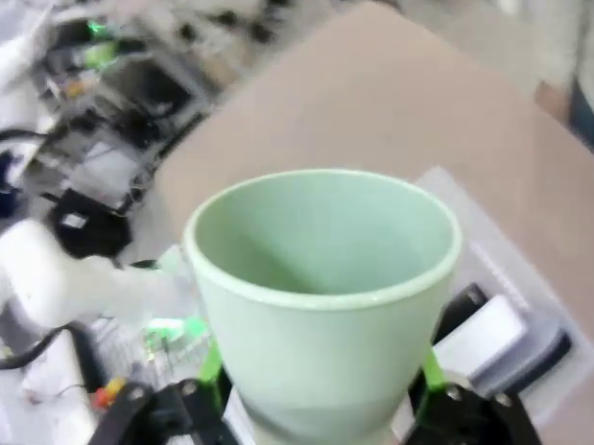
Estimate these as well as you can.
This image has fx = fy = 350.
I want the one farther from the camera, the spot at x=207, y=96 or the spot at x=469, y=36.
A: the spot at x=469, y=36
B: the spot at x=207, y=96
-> B
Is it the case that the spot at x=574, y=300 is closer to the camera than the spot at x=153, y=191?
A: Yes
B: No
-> A
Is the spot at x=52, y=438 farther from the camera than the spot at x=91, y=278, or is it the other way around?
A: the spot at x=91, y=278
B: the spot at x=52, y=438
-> B
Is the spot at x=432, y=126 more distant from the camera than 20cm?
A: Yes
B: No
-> A
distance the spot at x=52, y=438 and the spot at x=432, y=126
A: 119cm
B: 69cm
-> A
